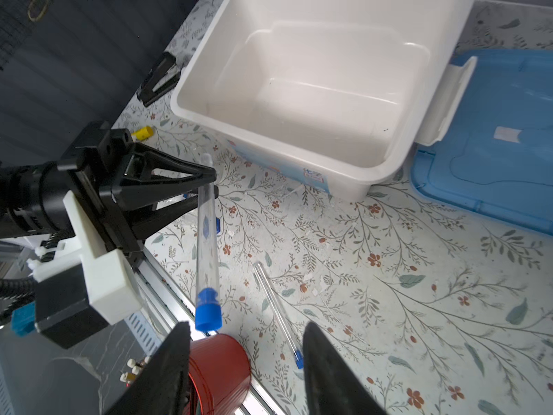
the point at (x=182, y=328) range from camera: 3.4 inches
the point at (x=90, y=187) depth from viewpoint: 6.0 inches
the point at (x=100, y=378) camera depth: 17.0 inches
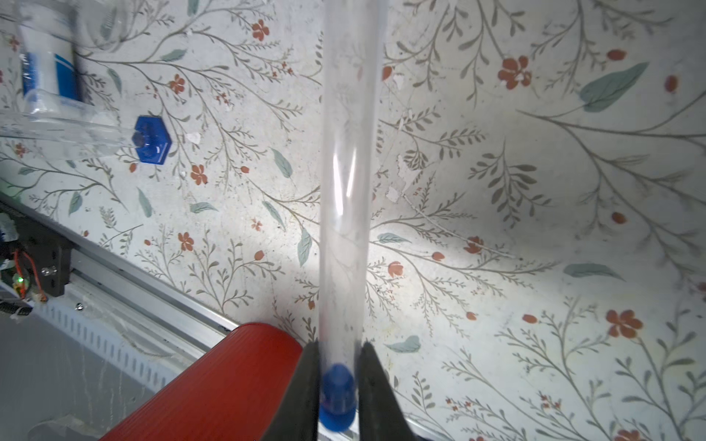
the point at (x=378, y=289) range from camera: 7.7 inches
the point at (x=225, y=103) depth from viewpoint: 8.1 inches
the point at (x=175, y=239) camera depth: 9.5 inches
